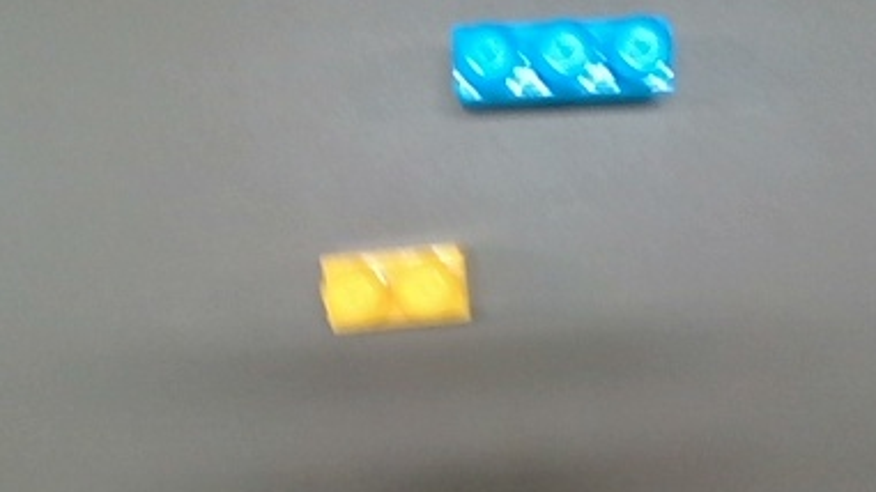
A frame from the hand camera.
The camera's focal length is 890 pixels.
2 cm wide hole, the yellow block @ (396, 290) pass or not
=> No
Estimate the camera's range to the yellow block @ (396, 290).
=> 40.4 cm
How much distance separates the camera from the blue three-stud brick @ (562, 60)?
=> 37.8 cm
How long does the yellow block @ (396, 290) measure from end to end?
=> 6.6 cm
